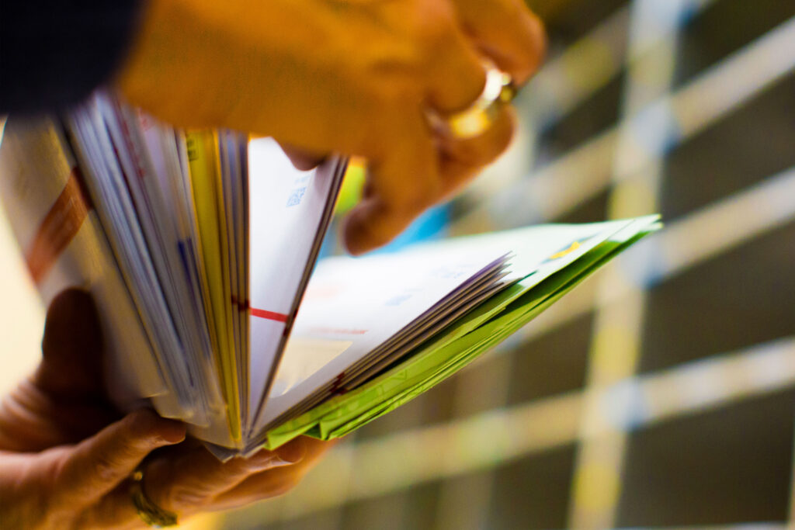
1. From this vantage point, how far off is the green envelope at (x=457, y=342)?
264 mm
